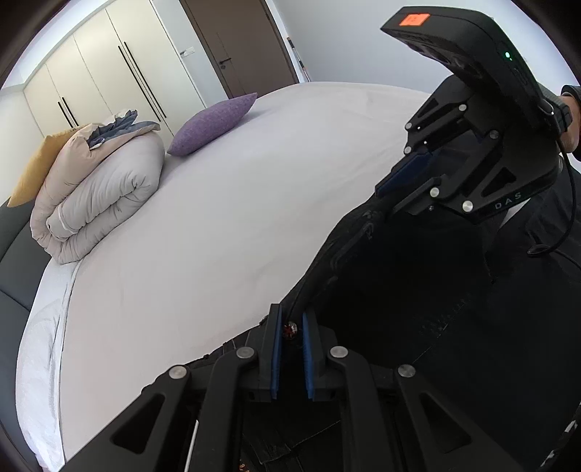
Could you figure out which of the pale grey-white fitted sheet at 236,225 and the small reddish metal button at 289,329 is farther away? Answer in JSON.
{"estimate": "pale grey-white fitted sheet"}

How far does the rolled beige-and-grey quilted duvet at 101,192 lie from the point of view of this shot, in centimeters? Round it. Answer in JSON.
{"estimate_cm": 61}

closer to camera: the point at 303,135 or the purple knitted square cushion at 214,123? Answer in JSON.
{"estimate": "point at 303,135"}

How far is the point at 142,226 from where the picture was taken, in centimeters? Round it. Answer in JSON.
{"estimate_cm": 55}

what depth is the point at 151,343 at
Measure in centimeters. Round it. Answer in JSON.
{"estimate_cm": 28}

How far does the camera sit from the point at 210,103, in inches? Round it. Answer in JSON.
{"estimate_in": 90}

